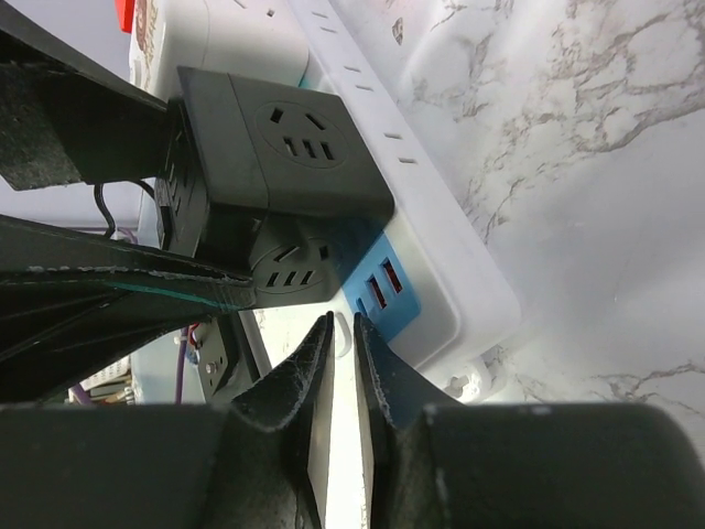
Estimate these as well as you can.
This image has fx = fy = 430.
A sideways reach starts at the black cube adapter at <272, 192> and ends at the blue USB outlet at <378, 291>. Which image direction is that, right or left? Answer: right
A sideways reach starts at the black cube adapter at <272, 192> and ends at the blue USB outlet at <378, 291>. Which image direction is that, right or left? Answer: right
